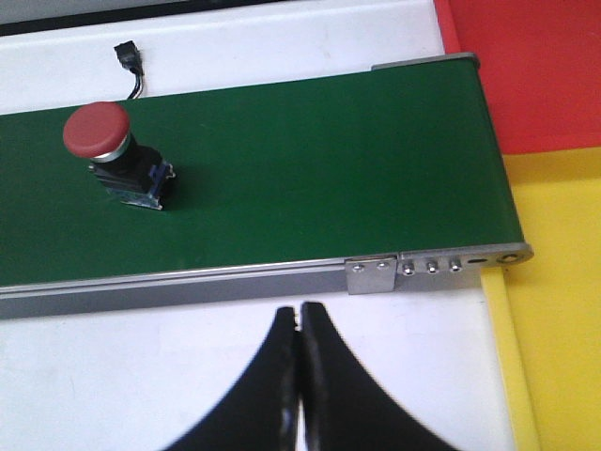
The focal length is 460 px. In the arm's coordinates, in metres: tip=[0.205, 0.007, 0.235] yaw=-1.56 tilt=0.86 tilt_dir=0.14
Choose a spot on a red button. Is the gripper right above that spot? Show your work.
Red button: at (95, 131)
Where the gripper would land: (359, 419)
Error right in the picture ≈ -0.128 m
Error up in the picture ≈ 0.138 m
Picture right, in the arm's axes = (cos(yaw), sin(yaw)) = (cos(-1.56), sin(-1.56)) = (0.011, -1.000)
Picture up, in the arm's axes = (-sin(yaw), cos(yaw)) = (1.000, 0.011)
Move = error right · picture right + error up · picture up = -0.128 · (0.011, -1.000) + 0.138 · (1.000, 0.011) = (0.137, 0.130) m
Goal = tip + move = (0.205, 0.007) + (0.137, 0.130) = (0.342, 0.137) m
Distance to move = √(0.137² + 0.130²) = 0.189 m
Lined up (within 0.02 m)? 0.189 ≥ 0.02, so no
